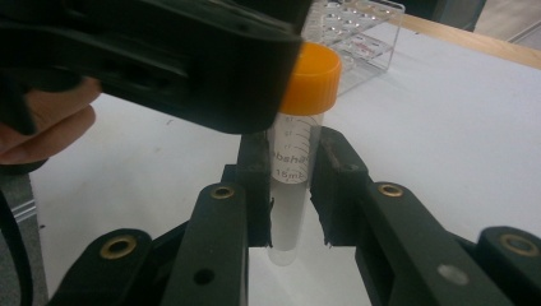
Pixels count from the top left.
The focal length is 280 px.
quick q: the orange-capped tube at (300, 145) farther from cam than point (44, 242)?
no
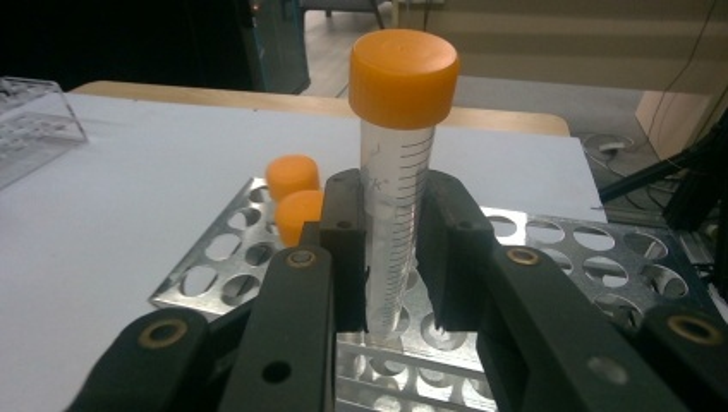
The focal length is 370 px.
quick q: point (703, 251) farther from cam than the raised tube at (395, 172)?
yes
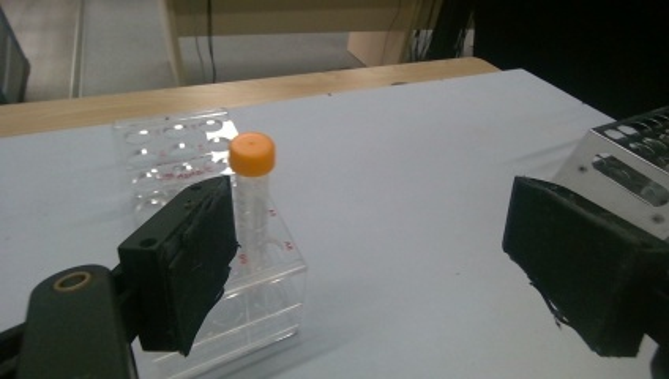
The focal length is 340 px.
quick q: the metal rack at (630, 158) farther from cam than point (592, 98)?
no
